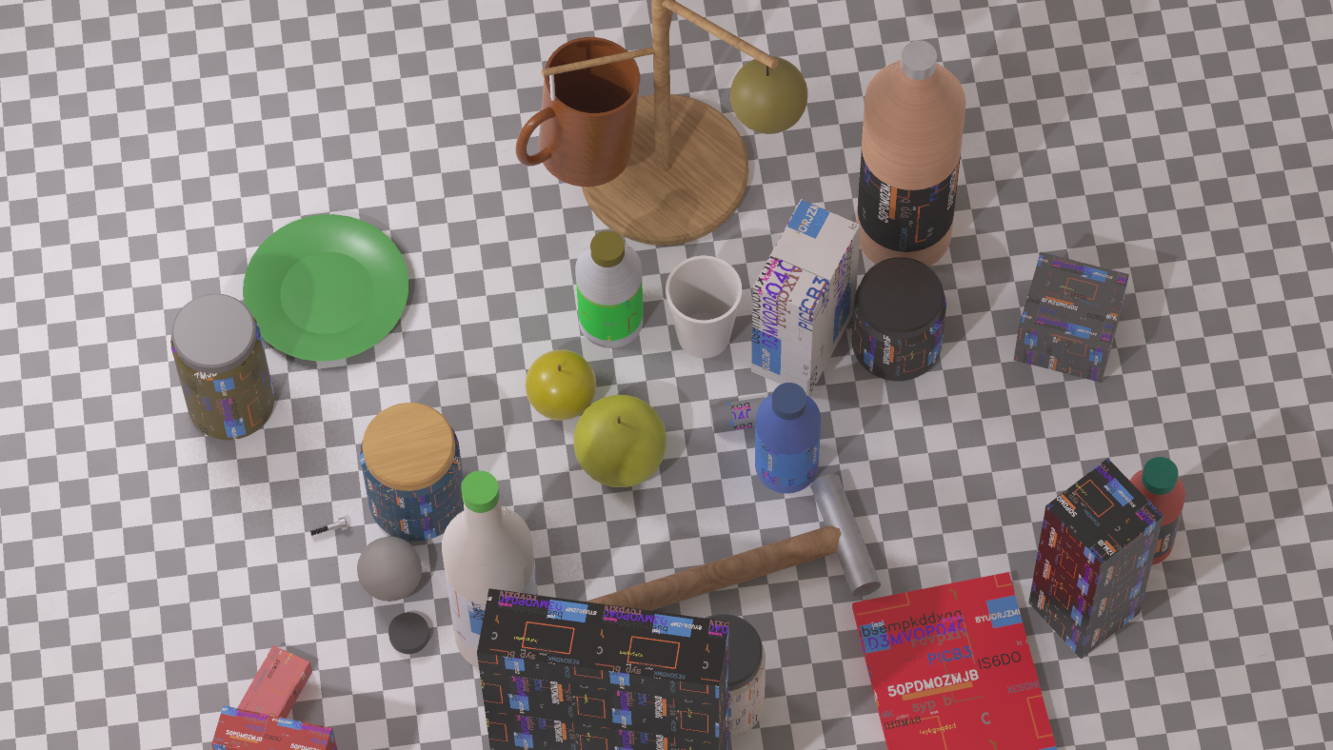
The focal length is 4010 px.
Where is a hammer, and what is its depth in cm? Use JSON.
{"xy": [768, 559], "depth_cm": 351.4}
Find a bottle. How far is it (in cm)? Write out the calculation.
Location: (484, 558)
Edges: (446, 573), (533, 561)
Apparent span = sqrt((533 - 446)^2 + (573 - 561)^2) = 88 px
Physical span: about 7.4 cm
Distance = focal length * physical span / apparent span = 4010 * 7.4 / 88 = 337.2 cm
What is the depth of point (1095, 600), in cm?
338.2
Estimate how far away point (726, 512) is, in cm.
356.2
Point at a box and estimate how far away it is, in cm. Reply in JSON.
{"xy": [1094, 558], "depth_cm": 331.6}
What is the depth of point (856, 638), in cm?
350.7
